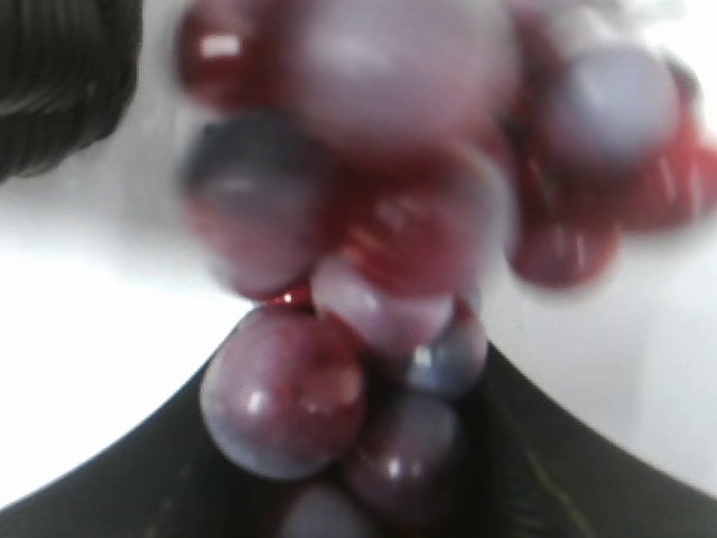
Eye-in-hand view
**Question:** What's the camera's distance to the spot at pixel (481, 397) in mm?
**Answer:** roughly 87 mm

**Question:** How far from the camera would you say the spot at pixel (641, 363) is in mm?
**Answer:** roughly 110 mm

**Question:** What's the straight distance from the spot at pixel (146, 224) over to the spot at pixel (481, 397) in mm?
**Answer:** roughly 80 mm

**Question:** Between the spot at pixel (676, 490) and the spot at pixel (644, 337), how much farther out is the latter in mm?
**Answer:** roughly 47 mm

**Question:** how far apart the spot at pixel (676, 490) and the spot at pixel (641, 363)
In mm, please.
**Answer:** roughly 53 mm

**Question:** How far off is the spot at pixel (72, 259) from whoever took this picture in mm?
**Answer:** roughly 126 mm

**Question:** From the viewpoint of this shot, is the spot at pixel (95, 369) under 70 mm away? Yes or no?
**Answer:** no

